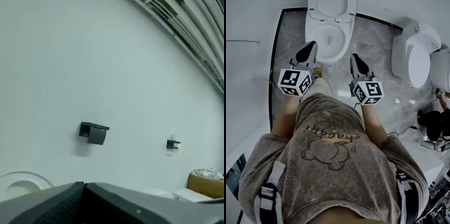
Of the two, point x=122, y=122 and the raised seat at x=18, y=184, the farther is point x=122, y=122.
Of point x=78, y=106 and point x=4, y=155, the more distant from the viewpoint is point x=78, y=106.
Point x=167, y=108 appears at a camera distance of 161 centimetres.
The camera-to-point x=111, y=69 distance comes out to 114 centimetres.
